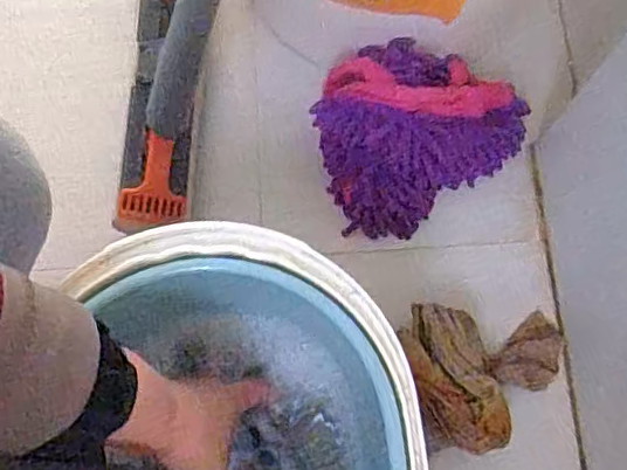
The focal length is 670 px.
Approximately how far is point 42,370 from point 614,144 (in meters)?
0.454

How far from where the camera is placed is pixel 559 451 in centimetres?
53.5

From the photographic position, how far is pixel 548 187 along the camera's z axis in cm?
58.7

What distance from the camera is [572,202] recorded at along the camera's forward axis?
1.884 feet

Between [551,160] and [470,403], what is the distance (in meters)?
0.225

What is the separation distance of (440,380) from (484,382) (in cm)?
3.3

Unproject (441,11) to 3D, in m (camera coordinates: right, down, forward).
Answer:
(0.096, -0.168, 0.502)

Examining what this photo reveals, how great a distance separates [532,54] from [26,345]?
1.612 ft

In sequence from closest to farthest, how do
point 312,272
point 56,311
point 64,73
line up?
1. point 56,311
2. point 312,272
3. point 64,73

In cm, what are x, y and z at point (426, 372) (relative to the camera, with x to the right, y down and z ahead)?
(8.6, 10.4, 51.0)

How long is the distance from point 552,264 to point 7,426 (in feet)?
1.459

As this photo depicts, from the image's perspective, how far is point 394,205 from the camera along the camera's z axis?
1.817 feet

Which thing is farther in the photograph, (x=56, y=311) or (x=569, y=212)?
(x=569, y=212)

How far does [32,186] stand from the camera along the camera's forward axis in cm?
37.5

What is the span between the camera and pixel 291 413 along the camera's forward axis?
49.5cm

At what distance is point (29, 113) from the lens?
654 mm

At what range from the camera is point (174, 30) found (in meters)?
0.460

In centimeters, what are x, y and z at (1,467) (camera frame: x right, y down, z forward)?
(-14.6, 10.9, 31.6)

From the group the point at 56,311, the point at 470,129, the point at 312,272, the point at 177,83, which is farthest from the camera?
the point at 470,129

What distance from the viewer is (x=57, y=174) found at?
2.157 ft

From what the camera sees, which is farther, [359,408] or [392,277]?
[392,277]

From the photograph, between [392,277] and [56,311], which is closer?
[56,311]

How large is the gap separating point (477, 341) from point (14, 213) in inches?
13.72
